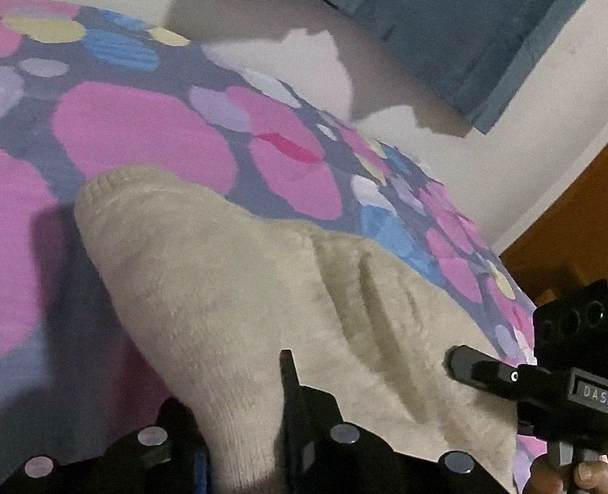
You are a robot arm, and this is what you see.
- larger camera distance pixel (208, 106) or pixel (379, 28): pixel (379, 28)
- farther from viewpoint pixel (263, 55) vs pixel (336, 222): pixel (263, 55)
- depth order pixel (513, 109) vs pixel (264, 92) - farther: pixel (513, 109)
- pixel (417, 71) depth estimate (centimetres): 64.3
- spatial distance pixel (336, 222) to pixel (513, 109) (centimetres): 107.7
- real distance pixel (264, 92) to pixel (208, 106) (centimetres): 16.1
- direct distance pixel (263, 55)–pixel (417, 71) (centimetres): 28.9
